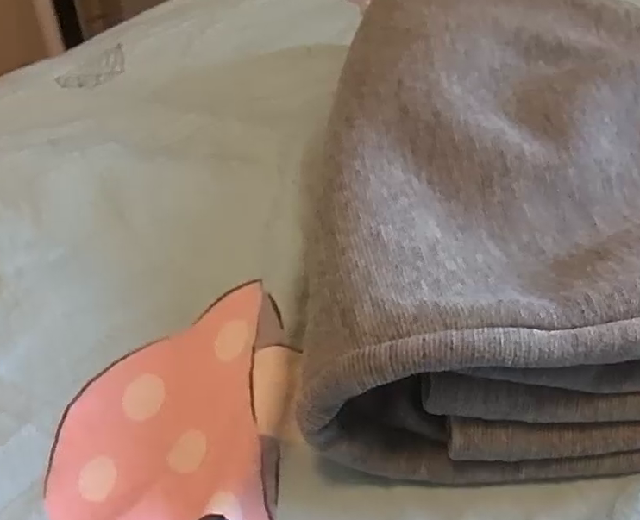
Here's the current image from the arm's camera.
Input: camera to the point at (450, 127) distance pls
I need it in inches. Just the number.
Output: 8.4
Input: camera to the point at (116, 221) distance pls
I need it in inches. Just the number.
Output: 10.9
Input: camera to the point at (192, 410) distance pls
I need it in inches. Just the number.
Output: 7.7
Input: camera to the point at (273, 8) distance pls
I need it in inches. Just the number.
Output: 17.3
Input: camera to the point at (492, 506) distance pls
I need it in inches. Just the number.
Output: 6.3
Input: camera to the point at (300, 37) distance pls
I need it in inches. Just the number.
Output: 15.7
